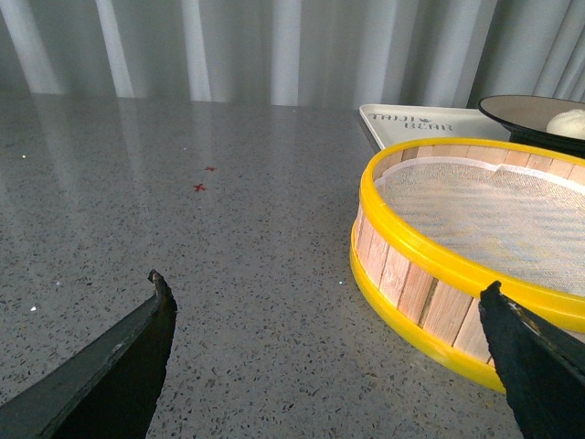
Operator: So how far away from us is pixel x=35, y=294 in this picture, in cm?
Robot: 23.7 cm
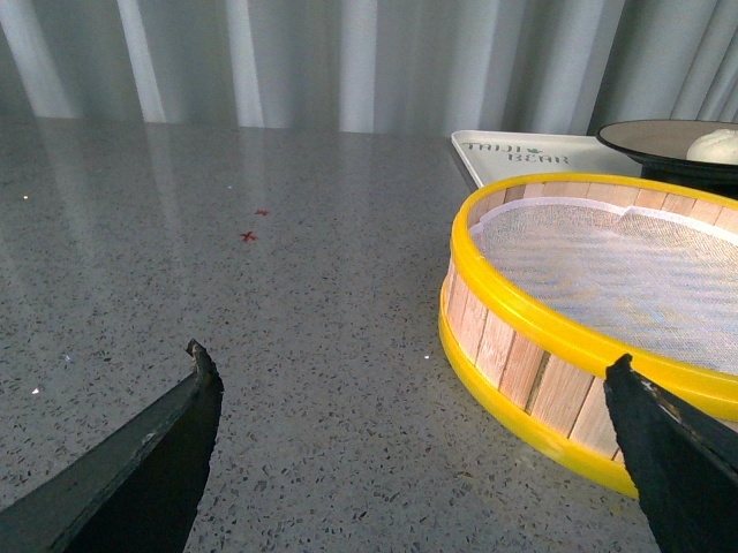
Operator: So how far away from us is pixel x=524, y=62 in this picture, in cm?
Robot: 63.9 cm
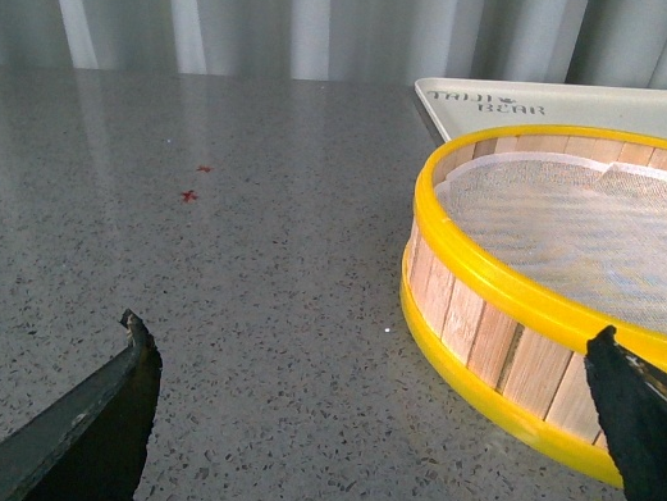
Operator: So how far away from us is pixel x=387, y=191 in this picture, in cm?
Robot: 39.5 cm
